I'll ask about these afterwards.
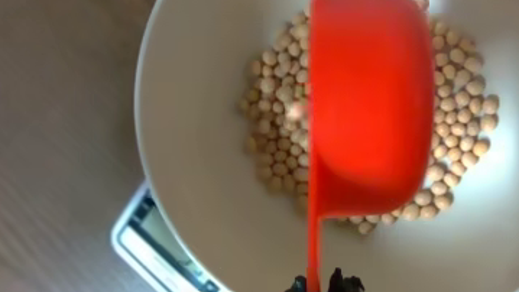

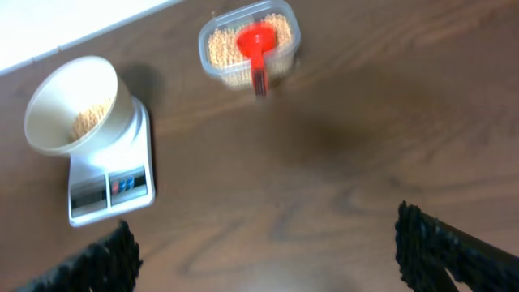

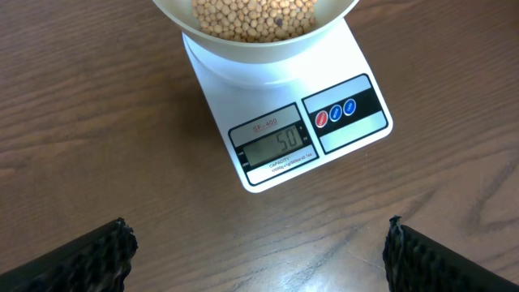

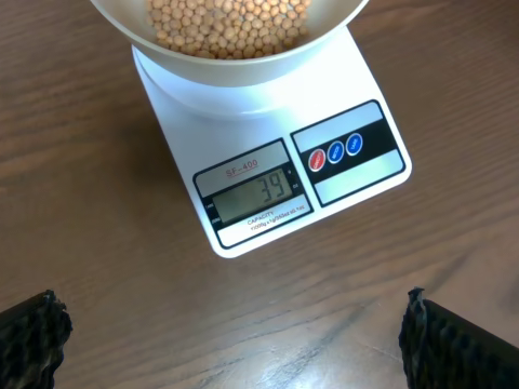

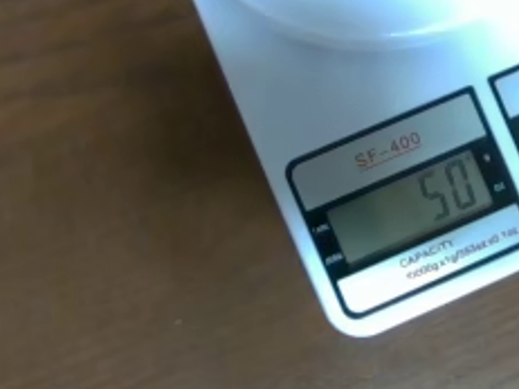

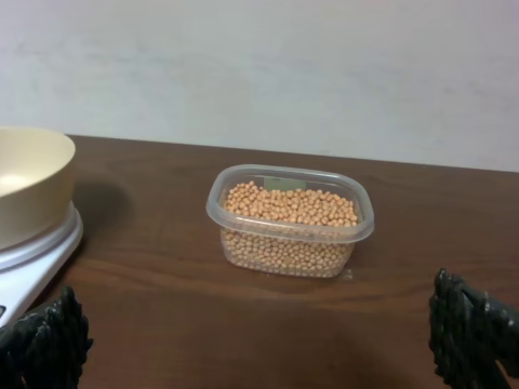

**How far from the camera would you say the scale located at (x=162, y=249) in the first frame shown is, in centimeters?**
27.7 cm

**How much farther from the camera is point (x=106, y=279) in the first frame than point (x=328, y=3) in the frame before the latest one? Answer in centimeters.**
7.9 cm

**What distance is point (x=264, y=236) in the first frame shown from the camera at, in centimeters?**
20.2 cm

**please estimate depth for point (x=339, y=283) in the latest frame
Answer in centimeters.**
34.7 cm

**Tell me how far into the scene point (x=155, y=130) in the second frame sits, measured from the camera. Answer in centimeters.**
47.1 cm

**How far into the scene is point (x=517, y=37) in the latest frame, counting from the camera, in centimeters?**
51.5 cm

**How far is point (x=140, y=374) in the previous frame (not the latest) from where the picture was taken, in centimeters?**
25.7 cm

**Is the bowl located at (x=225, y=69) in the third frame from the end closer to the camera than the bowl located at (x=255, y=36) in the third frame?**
yes

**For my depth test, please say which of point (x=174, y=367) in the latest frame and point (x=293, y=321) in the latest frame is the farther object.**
point (x=293, y=321) in the latest frame

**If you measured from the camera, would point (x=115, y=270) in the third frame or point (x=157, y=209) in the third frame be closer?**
point (x=115, y=270) in the third frame

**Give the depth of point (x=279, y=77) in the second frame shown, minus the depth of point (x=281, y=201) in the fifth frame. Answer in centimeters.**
21.2 cm

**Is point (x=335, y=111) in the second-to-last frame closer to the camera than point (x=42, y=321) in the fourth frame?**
no

